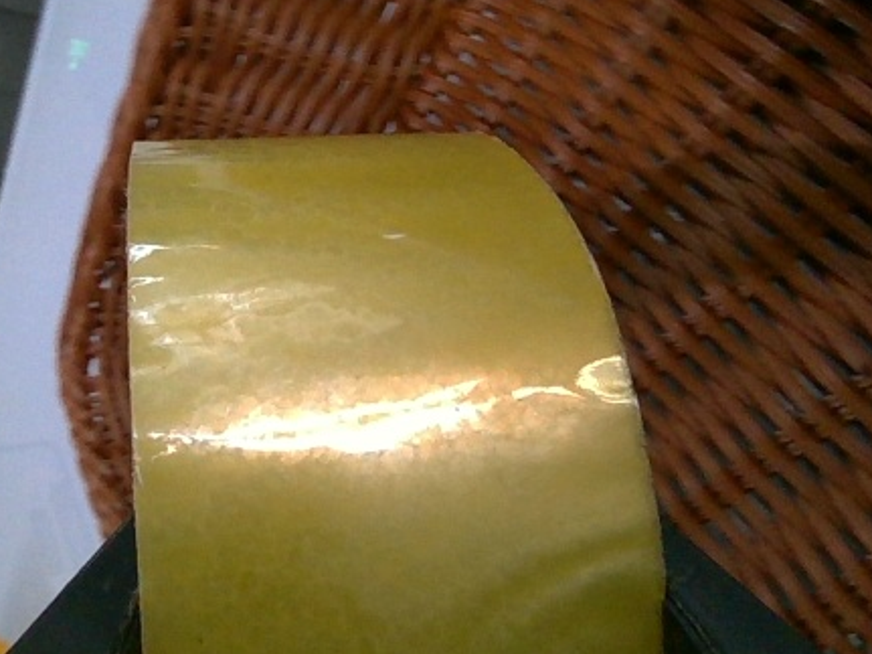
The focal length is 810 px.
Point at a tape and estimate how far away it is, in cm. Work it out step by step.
Location: (381, 464)
Opposite edges: (135, 472), (646, 456)
Apparent size = √((646 − 135)² + (472 − 456)²) = 511 px
Physical size ≈ 4.7 cm
Distance from the camera = focal length × physical size ÷ apparent size = 810 × 4.7 ÷ 511 = 7.5 cm
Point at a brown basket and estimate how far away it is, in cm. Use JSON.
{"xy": [735, 120], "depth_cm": 13.5}
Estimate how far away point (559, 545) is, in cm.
7.3
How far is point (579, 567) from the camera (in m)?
0.073
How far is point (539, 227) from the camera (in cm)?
8.8
